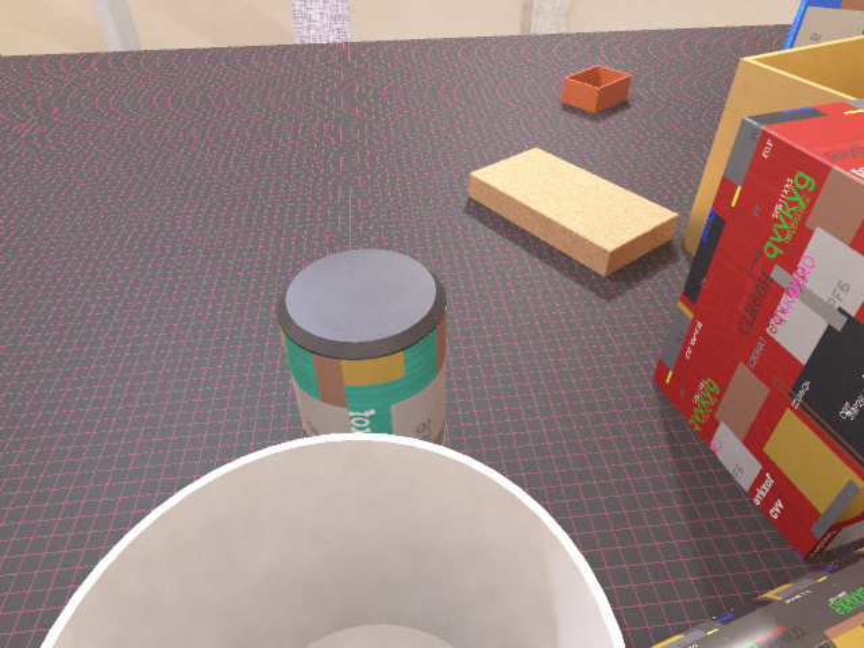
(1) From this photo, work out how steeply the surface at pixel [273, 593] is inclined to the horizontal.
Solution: 86 deg
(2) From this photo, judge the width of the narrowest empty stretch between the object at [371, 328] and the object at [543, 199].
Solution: 20 centimeters
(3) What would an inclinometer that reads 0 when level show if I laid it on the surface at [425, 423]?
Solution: 90 deg
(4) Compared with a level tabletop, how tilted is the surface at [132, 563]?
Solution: 89 deg
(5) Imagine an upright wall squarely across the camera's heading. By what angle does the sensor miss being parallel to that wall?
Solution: 41 deg
